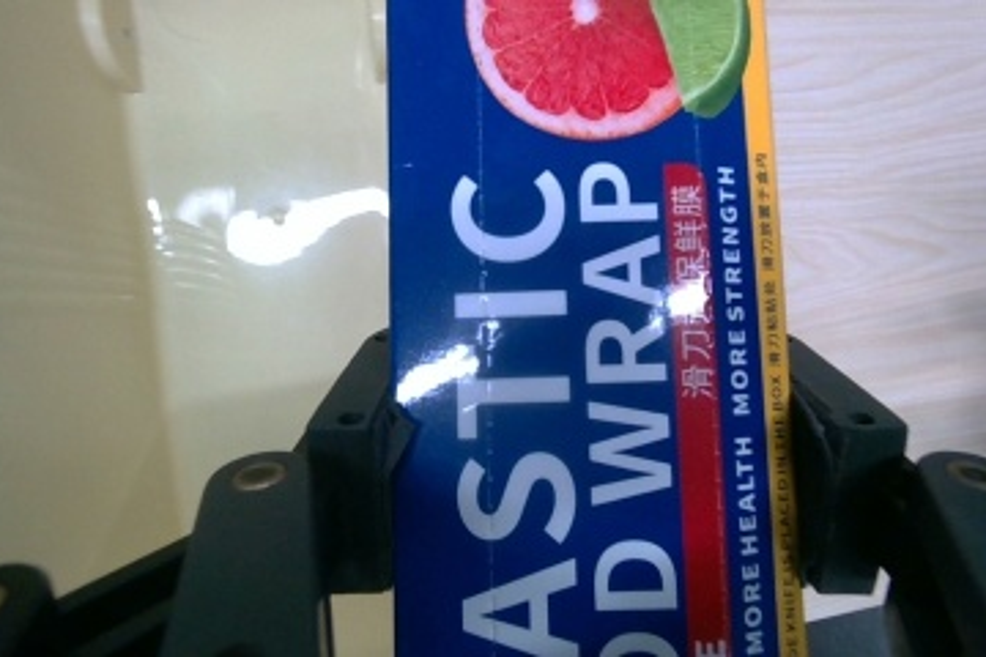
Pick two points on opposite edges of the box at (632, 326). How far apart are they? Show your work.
Actual span ~ 5.4 cm
Edge pixels: (392, 330), (780, 325)
Apparent span = sqrt((780 - 392)**2 + (330 - 325)**2) = 388 px
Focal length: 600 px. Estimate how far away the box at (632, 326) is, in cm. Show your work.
Distance = focal length * actual span / apparent span = 600 * 5.4 / 388 = 8.4 cm
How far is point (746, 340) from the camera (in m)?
0.082
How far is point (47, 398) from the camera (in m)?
0.227
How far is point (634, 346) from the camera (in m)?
0.081
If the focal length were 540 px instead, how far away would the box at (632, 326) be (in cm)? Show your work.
Distance = focal length * actual span / apparent span = 540 * 5.4 / 388 = 7.5 cm
